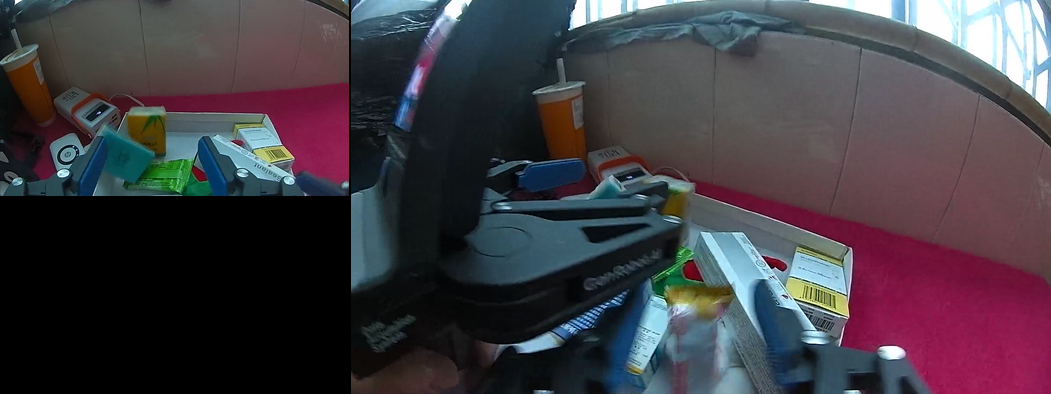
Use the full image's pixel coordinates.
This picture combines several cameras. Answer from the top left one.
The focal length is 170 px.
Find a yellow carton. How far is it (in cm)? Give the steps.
Position in the image: (147, 129)
Endpoints: (126, 130), (165, 131)
Span in the image = √((165 − 126)² + (131 − 130)²) = 39 px
Physical span ≈ 5.0 cm
Distance = focal length × physical span / span in the image = 170 × 5.0 / 39 = 21.8 cm
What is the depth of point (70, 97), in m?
0.324
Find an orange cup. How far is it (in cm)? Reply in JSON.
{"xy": [27, 88], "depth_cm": 25.7}
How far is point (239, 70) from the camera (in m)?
0.339
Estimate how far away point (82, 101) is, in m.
0.296
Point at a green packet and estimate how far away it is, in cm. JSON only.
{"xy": [165, 173], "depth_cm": 18.3}
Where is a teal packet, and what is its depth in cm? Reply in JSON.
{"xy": [124, 157], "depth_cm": 17.0}
